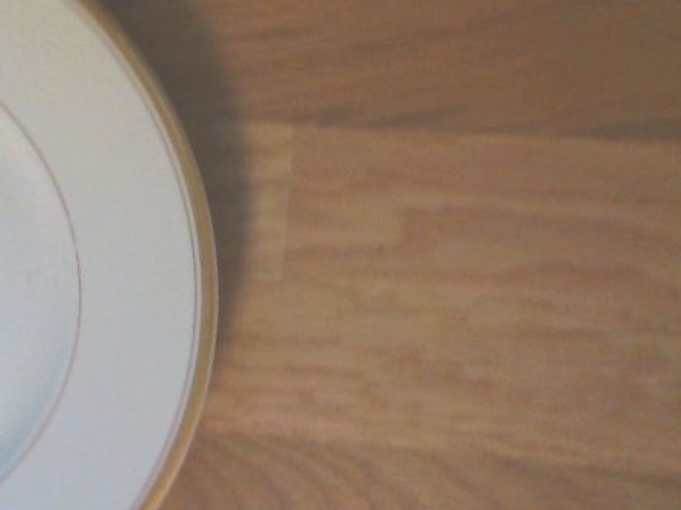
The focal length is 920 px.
how far the spot at pixel <281, 257> from the white plate located at <12, 324>
I'd say 8.9 cm.

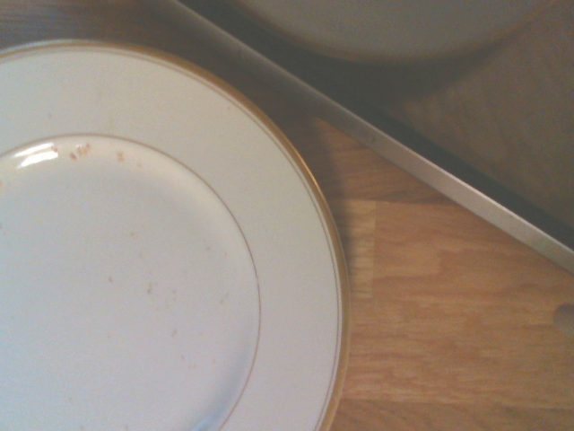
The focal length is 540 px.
how far the gold-rimmed plate located at <135, 270> from the spot at pixel <313, 249>
I'd say 8.9 cm.

